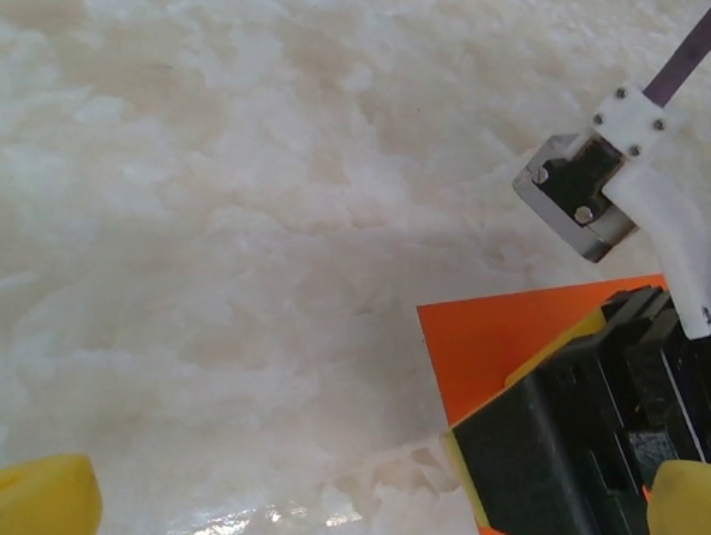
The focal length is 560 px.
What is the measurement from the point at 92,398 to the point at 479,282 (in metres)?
0.18

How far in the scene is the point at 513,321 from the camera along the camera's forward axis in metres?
0.28

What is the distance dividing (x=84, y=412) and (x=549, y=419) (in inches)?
6.22

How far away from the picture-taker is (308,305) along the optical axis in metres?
0.25

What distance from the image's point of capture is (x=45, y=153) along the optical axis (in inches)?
9.10

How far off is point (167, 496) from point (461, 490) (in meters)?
0.12

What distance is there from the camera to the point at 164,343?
218 millimetres

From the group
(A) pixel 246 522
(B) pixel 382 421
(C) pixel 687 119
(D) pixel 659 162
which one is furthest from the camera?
(C) pixel 687 119

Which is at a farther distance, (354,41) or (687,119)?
(687,119)

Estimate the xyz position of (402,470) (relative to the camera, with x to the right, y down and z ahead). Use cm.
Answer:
(2.0, 8.5, 23.1)

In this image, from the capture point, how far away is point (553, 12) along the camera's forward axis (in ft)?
1.34

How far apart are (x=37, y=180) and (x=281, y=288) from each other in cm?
10.6

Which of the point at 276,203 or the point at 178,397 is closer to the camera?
the point at 178,397

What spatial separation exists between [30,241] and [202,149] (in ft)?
0.27

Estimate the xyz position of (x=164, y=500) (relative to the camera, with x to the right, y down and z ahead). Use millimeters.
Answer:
(-68, 83, 196)

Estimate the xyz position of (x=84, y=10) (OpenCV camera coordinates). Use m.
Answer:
(-0.127, -0.120, 0.264)

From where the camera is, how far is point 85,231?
224mm

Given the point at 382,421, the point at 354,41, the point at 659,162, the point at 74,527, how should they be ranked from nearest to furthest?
the point at 74,527 < the point at 382,421 < the point at 354,41 < the point at 659,162

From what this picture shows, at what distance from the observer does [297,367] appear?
23.3cm

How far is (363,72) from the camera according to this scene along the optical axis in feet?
1.03

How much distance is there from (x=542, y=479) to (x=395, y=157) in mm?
189

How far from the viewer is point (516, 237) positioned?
306 mm

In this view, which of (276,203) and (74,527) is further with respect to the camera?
(276,203)
